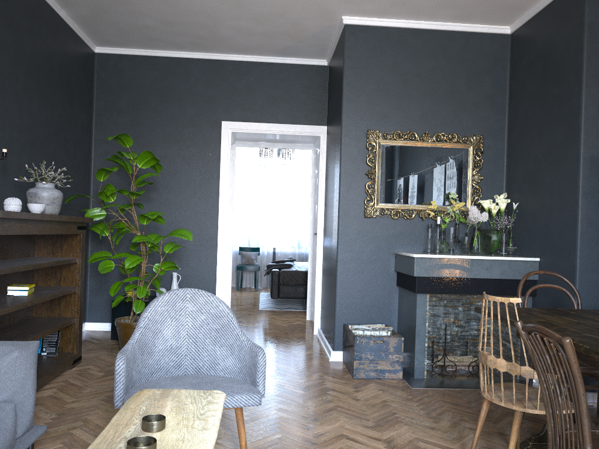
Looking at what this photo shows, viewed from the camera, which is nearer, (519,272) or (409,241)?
(519,272)

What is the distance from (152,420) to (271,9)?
3833 mm

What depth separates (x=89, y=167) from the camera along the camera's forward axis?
5.45 metres

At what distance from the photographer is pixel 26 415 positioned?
2147mm

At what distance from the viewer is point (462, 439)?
2840mm

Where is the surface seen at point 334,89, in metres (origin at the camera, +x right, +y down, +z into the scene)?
(0.35, -1.40, 5.08)

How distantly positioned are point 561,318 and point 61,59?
446cm

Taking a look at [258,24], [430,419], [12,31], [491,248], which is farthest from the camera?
[258,24]

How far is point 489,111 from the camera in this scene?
4636mm

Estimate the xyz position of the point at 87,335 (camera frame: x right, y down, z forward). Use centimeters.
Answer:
(-213, 103, 520)

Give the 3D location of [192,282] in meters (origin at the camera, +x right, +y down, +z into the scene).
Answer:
(-1.16, 0.54, 5.58)

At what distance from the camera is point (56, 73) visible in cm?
453

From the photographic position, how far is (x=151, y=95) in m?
5.55

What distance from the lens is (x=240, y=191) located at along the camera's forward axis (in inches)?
398

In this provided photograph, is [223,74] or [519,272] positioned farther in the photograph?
[223,74]

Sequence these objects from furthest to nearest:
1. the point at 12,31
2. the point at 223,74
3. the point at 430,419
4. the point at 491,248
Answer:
the point at 223,74, the point at 491,248, the point at 12,31, the point at 430,419

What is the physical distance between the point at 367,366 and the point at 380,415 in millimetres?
790

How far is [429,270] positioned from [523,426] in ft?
4.24

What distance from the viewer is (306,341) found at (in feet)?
17.3

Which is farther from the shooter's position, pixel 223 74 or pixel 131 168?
pixel 223 74

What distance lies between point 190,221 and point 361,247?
79.5 inches

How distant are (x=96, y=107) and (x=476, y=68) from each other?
12.6ft

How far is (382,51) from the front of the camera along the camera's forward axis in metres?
4.57
